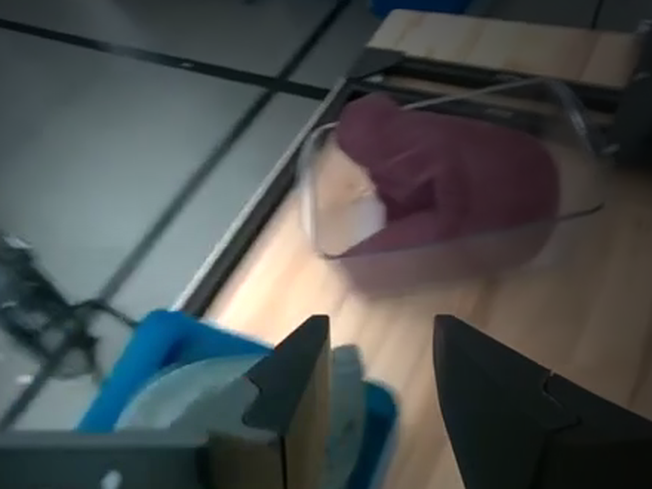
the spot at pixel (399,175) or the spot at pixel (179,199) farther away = The spot at pixel (179,199)
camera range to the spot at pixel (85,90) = 2.4 m
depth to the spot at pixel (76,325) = 1.3 m
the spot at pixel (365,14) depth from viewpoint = 2.2 m
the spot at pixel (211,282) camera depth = 0.5 m
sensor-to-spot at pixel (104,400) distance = 0.4 m
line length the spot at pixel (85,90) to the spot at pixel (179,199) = 1.0 m
